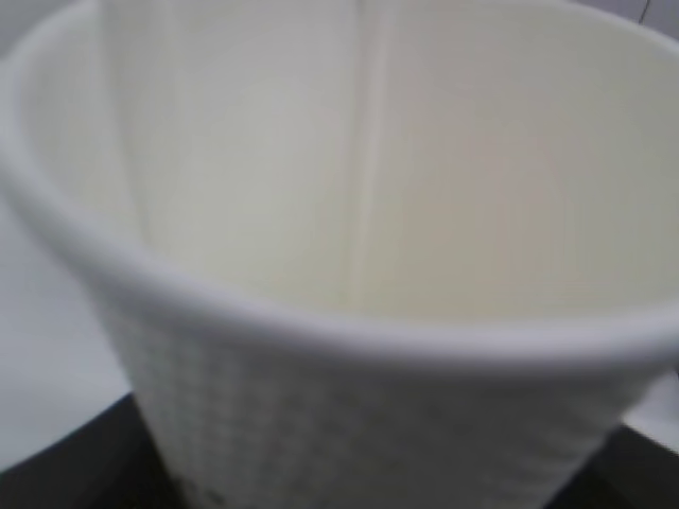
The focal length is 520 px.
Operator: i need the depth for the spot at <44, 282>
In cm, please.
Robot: Approximately 26.4 centimeters
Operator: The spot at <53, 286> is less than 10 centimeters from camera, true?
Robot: No
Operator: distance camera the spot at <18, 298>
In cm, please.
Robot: Approximately 25.2 centimeters
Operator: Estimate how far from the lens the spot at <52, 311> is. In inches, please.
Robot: Approximately 9.9 inches
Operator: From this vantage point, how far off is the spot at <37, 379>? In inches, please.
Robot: Approximately 8.7 inches
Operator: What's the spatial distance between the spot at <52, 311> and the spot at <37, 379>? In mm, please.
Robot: Approximately 41 millimeters
